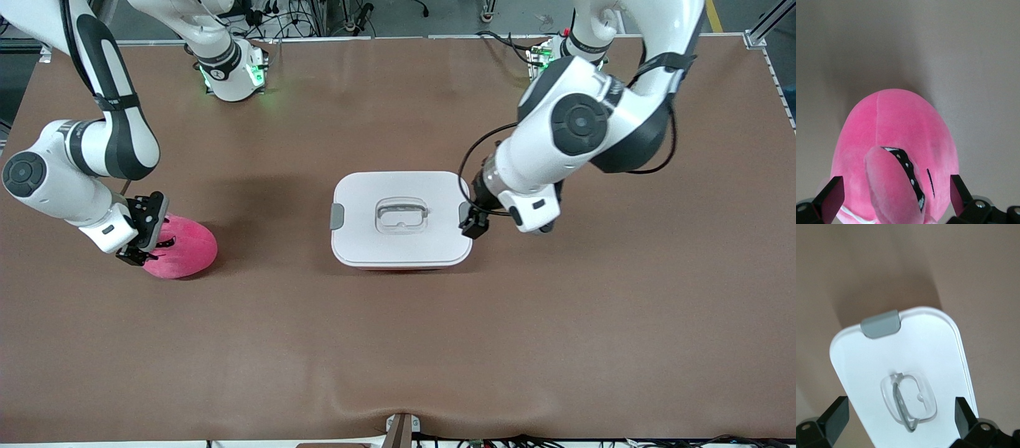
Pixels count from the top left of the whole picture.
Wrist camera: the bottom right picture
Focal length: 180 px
Am I, at my fingertips, closer than 30 cm to the box at column 902, row 377? Reply YES or NO.
YES

